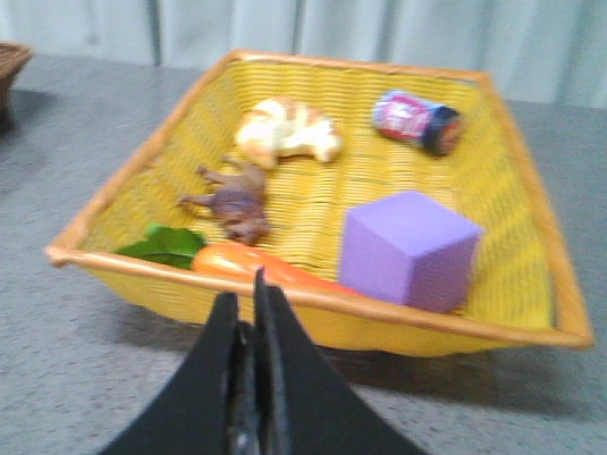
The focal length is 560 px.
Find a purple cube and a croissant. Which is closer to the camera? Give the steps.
Purple cube: pixel (406, 247), depth: about 32.0 cm
Croissant: pixel (286, 131), depth: about 52.9 cm
Compare the depths: 32.0 < 52.9
Answer: purple cube
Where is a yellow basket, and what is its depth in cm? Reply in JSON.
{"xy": [165, 295], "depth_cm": 31.9}
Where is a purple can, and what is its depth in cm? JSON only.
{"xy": [418, 119], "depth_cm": 54.2}
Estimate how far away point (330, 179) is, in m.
0.520
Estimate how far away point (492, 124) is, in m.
0.500
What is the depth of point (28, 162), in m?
0.552
